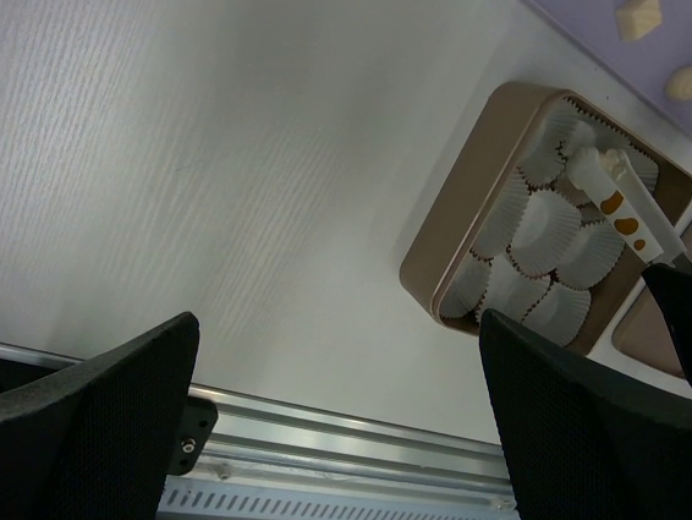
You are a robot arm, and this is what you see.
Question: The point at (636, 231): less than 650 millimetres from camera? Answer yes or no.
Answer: Yes

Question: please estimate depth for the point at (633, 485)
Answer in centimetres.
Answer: 7.0 centimetres

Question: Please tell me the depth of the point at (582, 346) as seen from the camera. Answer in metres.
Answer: 0.438 metres

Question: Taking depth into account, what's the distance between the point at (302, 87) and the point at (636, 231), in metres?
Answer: 0.239 metres

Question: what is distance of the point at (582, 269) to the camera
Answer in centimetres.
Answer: 42.2 centimetres

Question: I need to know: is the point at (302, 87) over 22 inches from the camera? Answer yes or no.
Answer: No

